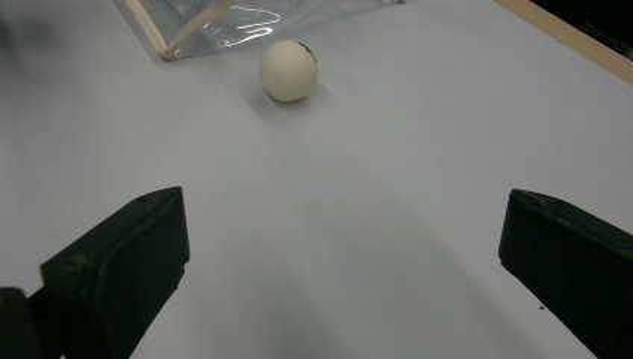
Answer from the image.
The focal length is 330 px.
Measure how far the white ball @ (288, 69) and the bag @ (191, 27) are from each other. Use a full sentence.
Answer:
The segment joining the white ball @ (288, 69) and the bag @ (191, 27) has a length of 86 mm.
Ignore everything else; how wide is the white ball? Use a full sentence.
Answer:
For the white ball, the width is 37 mm.
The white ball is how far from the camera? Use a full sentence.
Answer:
The distance between the lens and the white ball is 203 mm.
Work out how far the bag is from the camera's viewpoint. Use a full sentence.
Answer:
The camera sees the bag at a depth of 230 mm.
